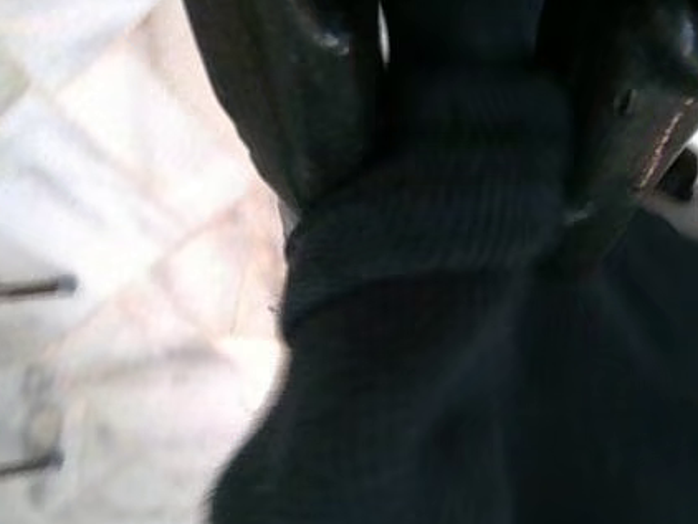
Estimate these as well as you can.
[request] distance camera the spot at pixel 391,285
[reply] Maybe 0.064 meters.
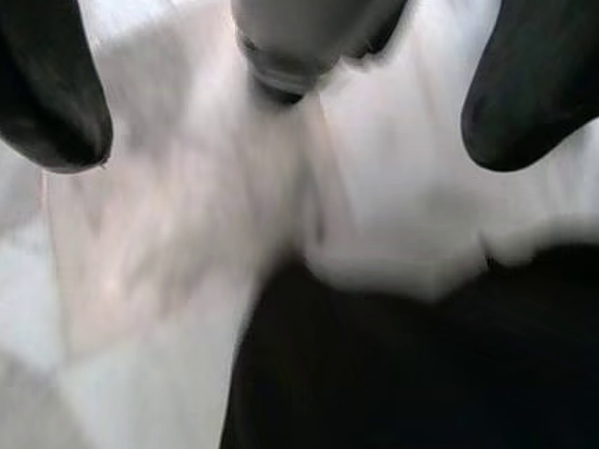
[request] distance camera the spot at pixel 17,298
[reply] Maybe 0.600 meters.
